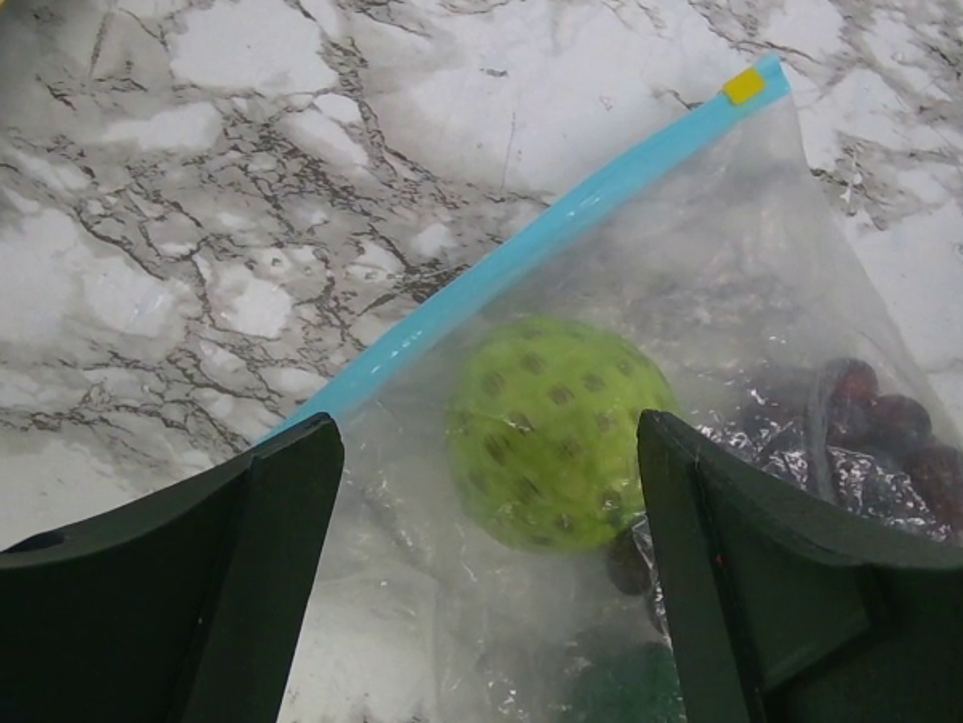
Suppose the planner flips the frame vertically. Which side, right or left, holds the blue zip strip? Right.
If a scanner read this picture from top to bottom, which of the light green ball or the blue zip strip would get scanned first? The blue zip strip.
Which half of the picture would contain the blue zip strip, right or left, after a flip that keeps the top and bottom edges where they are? Left.
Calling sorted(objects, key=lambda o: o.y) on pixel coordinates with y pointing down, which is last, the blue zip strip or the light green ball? The light green ball.
